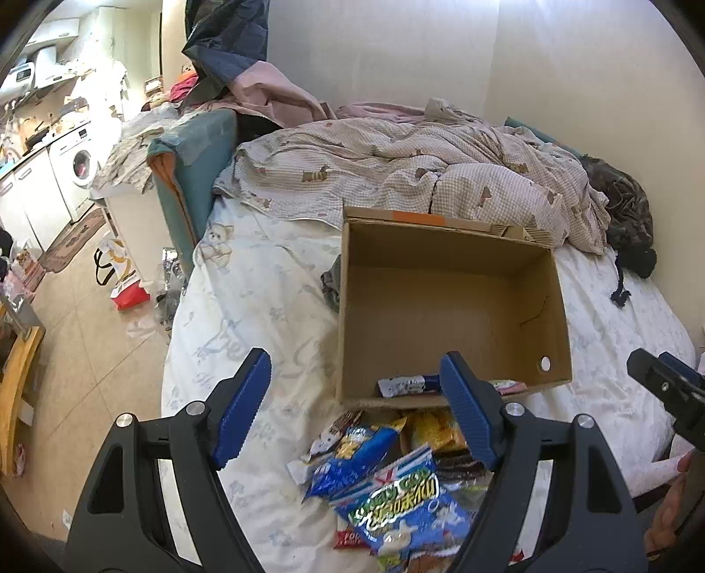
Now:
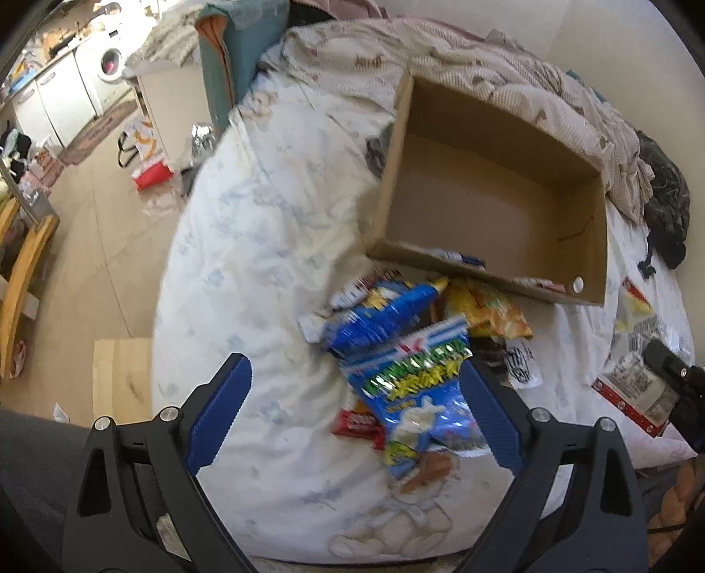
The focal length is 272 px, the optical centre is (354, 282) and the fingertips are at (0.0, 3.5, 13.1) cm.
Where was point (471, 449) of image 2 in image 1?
[448, 548]
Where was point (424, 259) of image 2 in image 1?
[383, 405]
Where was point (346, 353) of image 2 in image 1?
[328, 494]
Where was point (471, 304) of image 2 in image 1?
[435, 429]
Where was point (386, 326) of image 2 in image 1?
[357, 470]
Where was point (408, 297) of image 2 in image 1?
[372, 442]
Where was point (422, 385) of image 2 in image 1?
[396, 510]
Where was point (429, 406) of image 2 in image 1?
[404, 528]
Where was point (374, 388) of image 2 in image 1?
[357, 518]
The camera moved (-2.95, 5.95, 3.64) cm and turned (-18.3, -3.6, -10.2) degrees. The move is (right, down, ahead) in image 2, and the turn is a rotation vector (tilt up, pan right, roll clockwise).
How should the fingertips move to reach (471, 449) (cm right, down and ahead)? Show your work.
Same point in image 1: (448, 548)
Lens distortion: too large to triangulate
Depth by eye ≈ 15.0 cm
Right of the camera ≈ 8.1 cm
Down from the camera ≈ 11.6 cm
Offset = (right, down, depth) - fingertips = (8.1, 11.6, 15.0) - (0.0, 3.5, 13.1) = (8.1, 8.1, 1.9) cm
If I closed now, would that point be between the fingertips? no
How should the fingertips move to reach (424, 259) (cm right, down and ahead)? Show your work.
Same point in image 1: (383, 405)
Lens distortion: too large to triangulate
Depth by eye ≈ 22.6 cm
Right of the camera ≈ 6.0 cm
Down from the camera ≈ -2.0 cm
Offset = (right, down, depth) - fingertips = (6.0, -2.0, 22.6) - (0.0, 3.5, 13.1) = (6.0, -5.5, 9.5) cm
If I closed now, would that point be between the fingertips? no
